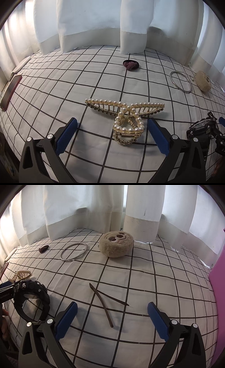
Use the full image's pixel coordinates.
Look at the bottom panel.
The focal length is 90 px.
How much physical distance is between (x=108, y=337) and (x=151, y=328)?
57 millimetres

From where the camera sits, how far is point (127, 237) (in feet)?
0.503

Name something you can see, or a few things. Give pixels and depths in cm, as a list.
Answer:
- hair stick (104,305): 11.3 cm

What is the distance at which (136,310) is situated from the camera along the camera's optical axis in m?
0.110

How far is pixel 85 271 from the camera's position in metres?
0.149

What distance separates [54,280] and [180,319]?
23.2cm

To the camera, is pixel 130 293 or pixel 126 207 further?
pixel 126 207

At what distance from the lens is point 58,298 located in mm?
116

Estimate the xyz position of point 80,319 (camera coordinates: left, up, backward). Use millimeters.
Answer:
(43, -51, -102)

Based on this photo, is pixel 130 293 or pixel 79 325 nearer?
pixel 79 325

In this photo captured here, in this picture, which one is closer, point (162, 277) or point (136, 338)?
point (136, 338)

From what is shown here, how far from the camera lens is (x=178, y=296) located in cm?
11.9

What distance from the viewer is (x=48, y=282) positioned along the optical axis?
0.133 meters

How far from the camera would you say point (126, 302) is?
118 mm

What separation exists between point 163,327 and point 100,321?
0.075 m

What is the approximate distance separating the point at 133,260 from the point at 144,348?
154mm

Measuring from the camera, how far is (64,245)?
0.208 metres

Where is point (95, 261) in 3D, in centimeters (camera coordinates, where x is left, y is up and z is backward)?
(3.3, 3.8, -16.4)
